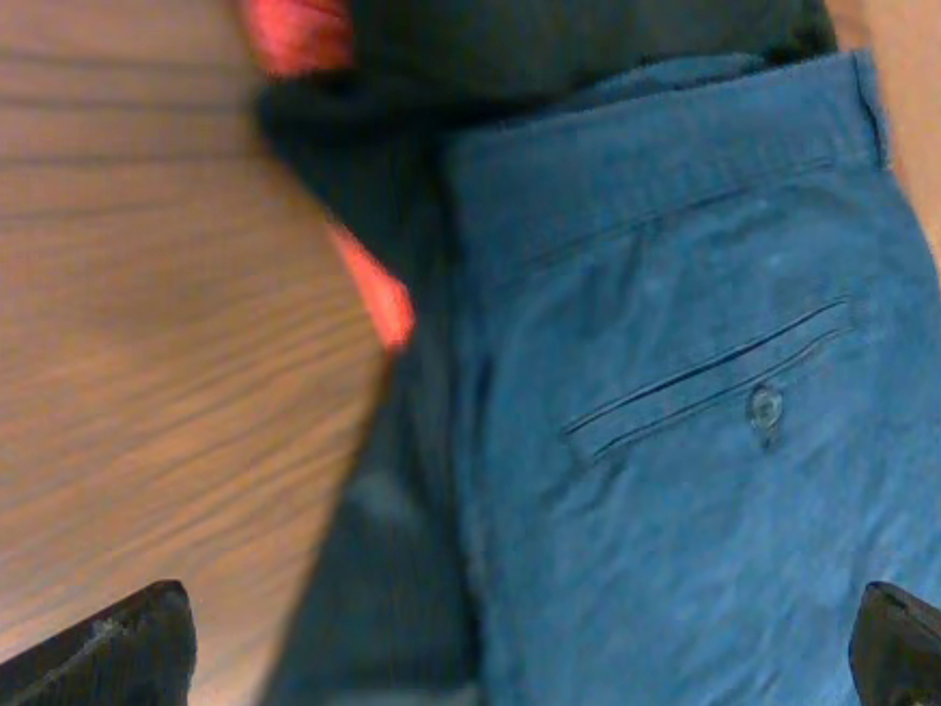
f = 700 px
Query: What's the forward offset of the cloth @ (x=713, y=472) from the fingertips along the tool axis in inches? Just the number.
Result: 5.6
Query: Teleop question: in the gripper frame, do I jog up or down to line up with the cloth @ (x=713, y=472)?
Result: down
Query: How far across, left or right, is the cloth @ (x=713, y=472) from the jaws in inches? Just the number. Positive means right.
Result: 2.7
